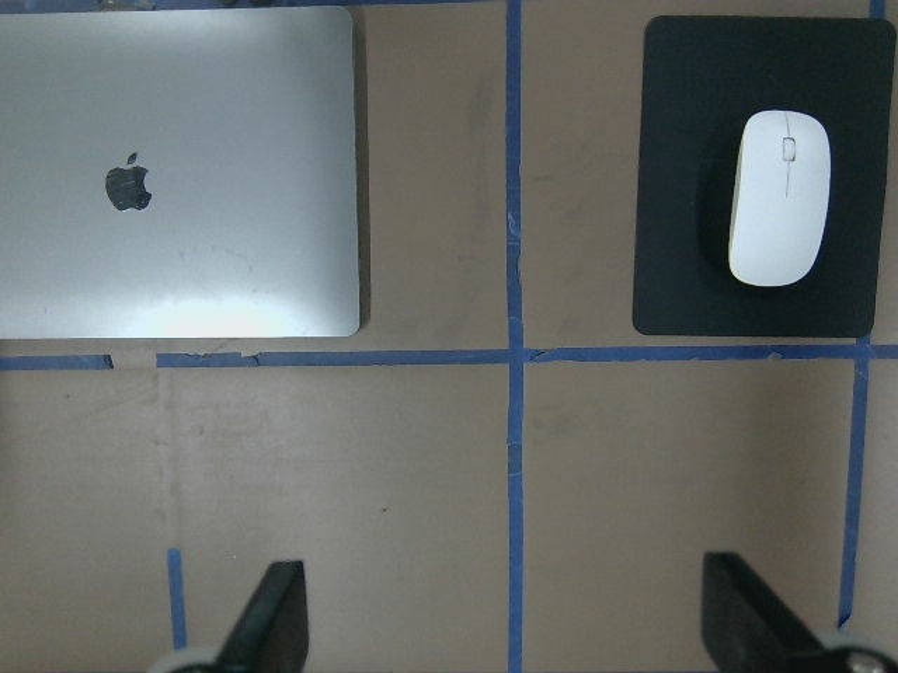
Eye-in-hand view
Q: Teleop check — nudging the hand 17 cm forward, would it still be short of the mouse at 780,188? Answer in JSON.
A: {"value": true}
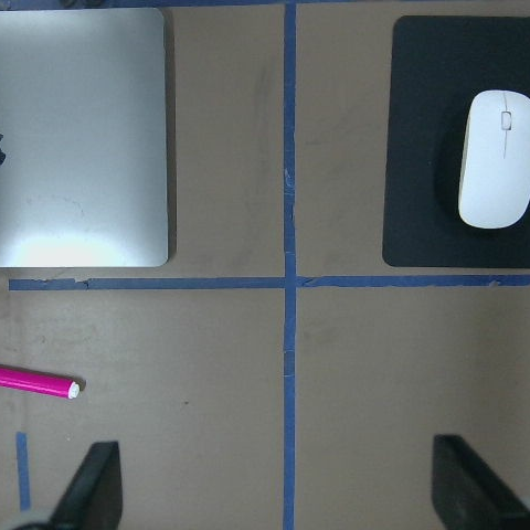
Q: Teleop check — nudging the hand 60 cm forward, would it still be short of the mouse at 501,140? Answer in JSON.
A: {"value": false}
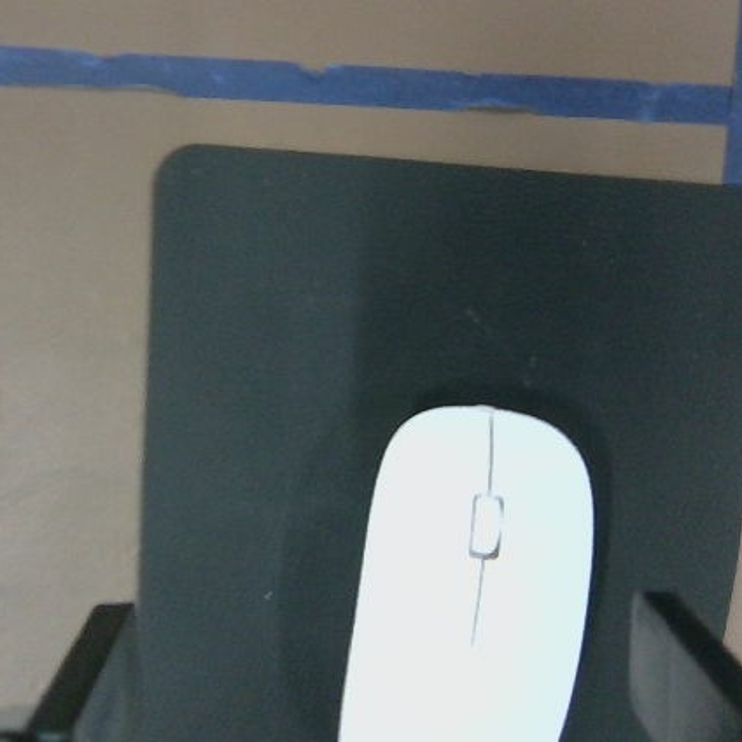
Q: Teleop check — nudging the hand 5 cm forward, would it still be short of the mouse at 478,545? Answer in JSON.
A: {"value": false}
